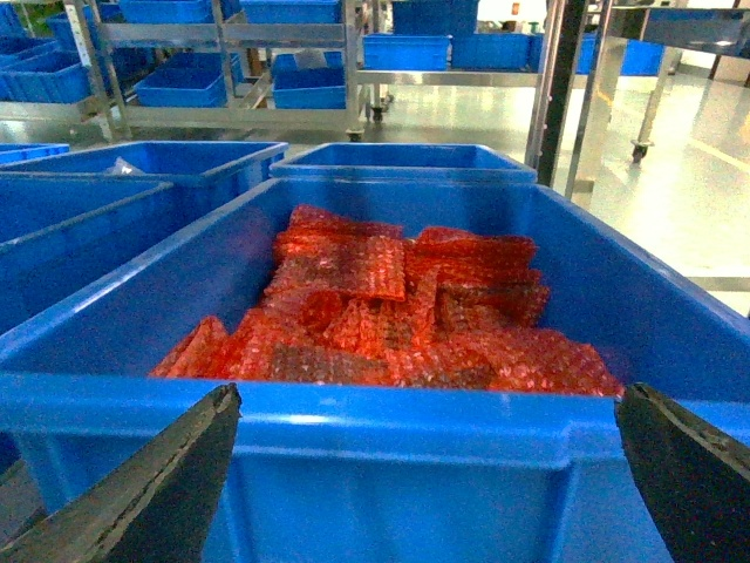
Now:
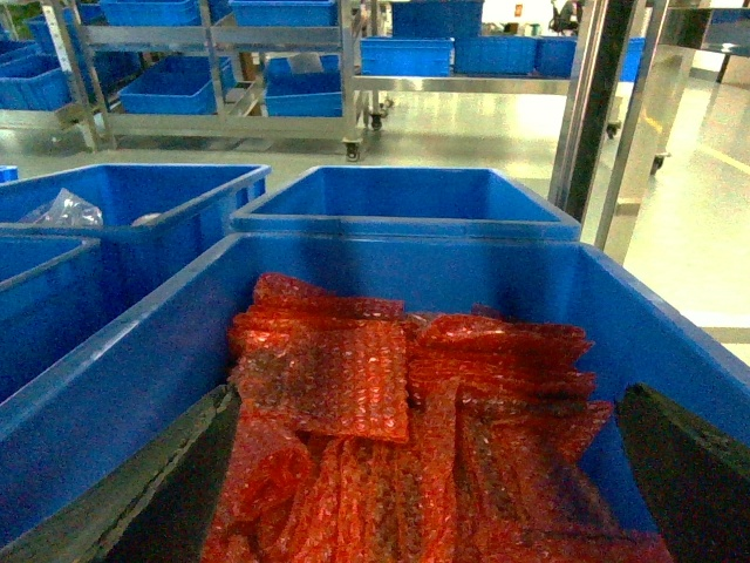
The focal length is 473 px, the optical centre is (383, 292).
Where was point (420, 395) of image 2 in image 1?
[414, 283]
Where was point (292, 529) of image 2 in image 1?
[331, 328]
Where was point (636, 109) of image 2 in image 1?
[593, 89]
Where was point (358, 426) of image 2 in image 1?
[370, 290]
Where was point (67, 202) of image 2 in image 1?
[123, 168]
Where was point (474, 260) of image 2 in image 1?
[455, 199]
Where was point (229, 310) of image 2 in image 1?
[271, 231]
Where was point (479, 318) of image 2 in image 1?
[456, 230]
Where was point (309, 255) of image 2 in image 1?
[331, 194]
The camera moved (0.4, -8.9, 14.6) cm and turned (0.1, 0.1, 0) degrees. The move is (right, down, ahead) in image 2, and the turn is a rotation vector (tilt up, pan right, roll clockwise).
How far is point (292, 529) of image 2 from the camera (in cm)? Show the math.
Match in image 1: (331, 328)
Lens distortion: small
Without the rotation = (331, 328) rotated by (-0.1, -0.1, 0) degrees = (330, 329)
Parallax in y = 329 − 529 = -200 px
Pixels from centre = 329 − 292 = 37 px
Depth = (focal length × move down − pixels from centre × move ahead) / parallax = (473 × (-8.9) − 37 × 14.6) / (-200) = (-4209.7 − 540.2) / (-200) = -4749.9 / (-200) = 23.7 cm
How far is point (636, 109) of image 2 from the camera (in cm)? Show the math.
Match in image 1: (593, 89)
Lens distortion: small
Without the rotation = (593, 89) rotated by (-0.1, -0.1, 0) degrees = (592, 90)
Parallax in x = 592 − 636 = -44 px
Pixels from centre = 592 − 383 = 209 px
Depth = (focal length × move right − pixels from centre × move ahead) / parallax = (473 × 0.4 − 209 × 14.6) / (-44) = (189.2 − 3051.4) / (-44) = -2862.2 / (-44) = 65.0 cm
